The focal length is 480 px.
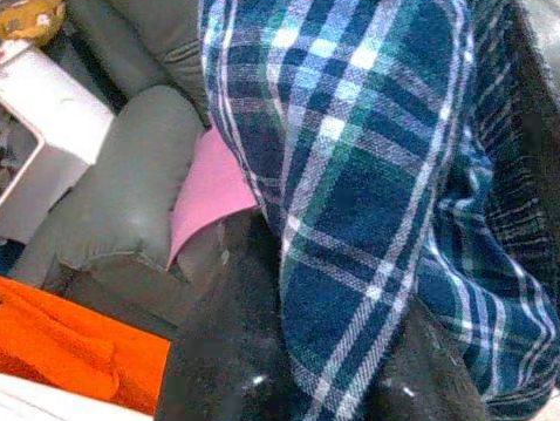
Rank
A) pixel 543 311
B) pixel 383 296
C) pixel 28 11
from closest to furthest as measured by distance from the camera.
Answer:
pixel 383 296 → pixel 543 311 → pixel 28 11

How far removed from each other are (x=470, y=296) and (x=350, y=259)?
0.132ft

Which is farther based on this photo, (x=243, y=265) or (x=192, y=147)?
(x=192, y=147)

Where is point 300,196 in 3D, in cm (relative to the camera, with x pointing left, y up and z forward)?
(-0.3, 0.2, 6.4)

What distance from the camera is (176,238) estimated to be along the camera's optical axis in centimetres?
81.4

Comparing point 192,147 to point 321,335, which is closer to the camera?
point 321,335

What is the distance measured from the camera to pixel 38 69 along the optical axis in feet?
3.469

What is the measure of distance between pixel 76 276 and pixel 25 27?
2.023 feet

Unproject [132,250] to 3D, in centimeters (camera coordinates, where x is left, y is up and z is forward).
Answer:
(25.0, -6.8, 81.0)

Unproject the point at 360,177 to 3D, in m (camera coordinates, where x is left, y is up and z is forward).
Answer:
(-0.010, 0.004, 0.062)

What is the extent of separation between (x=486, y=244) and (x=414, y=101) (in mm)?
56

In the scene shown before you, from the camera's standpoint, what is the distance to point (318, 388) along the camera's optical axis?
0.201ft

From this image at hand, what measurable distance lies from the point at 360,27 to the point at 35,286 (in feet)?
3.186

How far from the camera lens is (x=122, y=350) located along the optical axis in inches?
31.12

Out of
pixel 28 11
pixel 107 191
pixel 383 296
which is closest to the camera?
pixel 383 296

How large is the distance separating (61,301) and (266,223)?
0.772 metres

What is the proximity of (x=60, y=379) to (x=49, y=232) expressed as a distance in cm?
32.7

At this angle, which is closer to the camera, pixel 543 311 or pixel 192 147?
pixel 543 311

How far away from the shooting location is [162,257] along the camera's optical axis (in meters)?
0.822

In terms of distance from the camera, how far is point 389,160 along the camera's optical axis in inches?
2.46

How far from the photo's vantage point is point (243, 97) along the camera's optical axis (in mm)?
71

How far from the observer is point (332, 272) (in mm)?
62

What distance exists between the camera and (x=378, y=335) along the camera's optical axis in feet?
0.199
